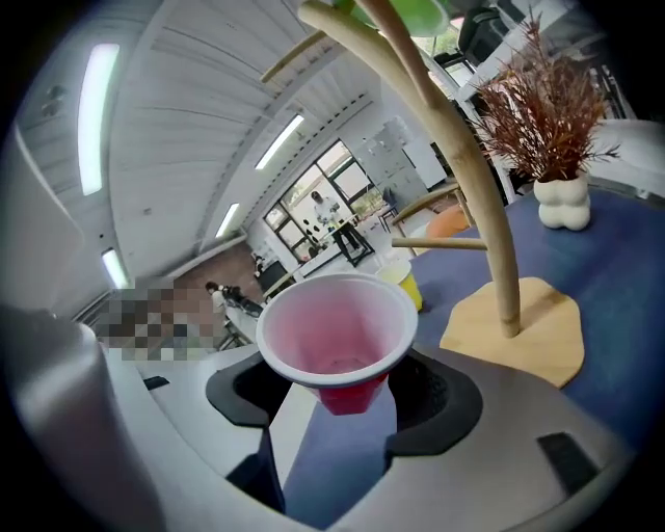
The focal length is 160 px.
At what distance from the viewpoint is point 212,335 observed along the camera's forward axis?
3193 mm

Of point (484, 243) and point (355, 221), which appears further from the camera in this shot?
point (355, 221)

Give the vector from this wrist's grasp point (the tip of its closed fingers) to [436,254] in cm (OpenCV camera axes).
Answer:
(22.5, -7.9, 21.7)

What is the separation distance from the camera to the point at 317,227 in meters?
4.670

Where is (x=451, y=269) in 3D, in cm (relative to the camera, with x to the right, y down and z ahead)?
(20.5, 0.8, 25.6)

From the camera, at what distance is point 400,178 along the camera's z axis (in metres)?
2.907

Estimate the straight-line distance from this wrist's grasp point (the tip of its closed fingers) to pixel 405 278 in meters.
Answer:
0.146

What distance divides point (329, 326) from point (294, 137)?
403.2cm

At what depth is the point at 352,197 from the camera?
4030 mm

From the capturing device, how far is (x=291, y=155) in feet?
11.116

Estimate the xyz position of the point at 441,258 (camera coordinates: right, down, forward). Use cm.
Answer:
(21.5, -1.6, 30.3)

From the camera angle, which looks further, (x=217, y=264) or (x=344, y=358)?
(x=217, y=264)

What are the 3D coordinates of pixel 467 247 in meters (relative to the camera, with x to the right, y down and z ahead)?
(0.090, -0.013, 0.094)

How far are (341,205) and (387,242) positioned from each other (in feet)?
6.767

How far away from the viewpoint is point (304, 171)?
13.177 feet

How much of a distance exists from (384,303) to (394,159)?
3.638 m

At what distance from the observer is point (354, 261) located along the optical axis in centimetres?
290.6

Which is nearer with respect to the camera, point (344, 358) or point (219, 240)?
point (344, 358)

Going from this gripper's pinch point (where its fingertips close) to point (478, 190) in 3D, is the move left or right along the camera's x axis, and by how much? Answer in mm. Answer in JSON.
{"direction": "right", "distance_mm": 85}

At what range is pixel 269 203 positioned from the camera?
462.8 cm

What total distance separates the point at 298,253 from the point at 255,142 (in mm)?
3612

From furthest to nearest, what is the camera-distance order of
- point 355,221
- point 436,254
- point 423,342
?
point 355,221 > point 436,254 > point 423,342

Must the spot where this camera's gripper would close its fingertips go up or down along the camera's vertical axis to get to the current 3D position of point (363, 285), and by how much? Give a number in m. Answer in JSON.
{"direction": "up", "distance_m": 0.041}

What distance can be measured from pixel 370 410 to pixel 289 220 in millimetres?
5169

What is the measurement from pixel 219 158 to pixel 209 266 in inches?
130.43

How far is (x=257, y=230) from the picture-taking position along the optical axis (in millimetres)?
4897

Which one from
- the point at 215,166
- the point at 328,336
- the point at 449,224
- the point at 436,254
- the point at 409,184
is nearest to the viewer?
the point at 328,336
